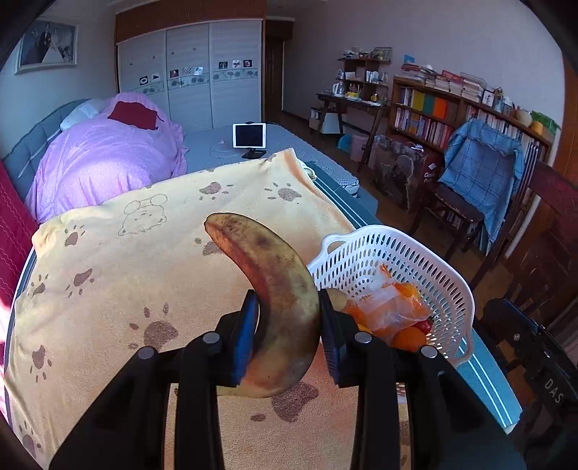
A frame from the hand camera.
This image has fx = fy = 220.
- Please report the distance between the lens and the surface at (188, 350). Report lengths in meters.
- 0.069 meters from the camera.
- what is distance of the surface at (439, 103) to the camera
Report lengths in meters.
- 1.329 meters.
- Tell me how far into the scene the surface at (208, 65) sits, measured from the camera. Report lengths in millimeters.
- Maybe 2497 millimeters.
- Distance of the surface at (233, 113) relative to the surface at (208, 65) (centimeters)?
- Just about 95.8 centimeters.
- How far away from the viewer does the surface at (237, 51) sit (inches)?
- The depth is 97.5 inches.
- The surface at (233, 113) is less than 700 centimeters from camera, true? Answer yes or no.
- yes
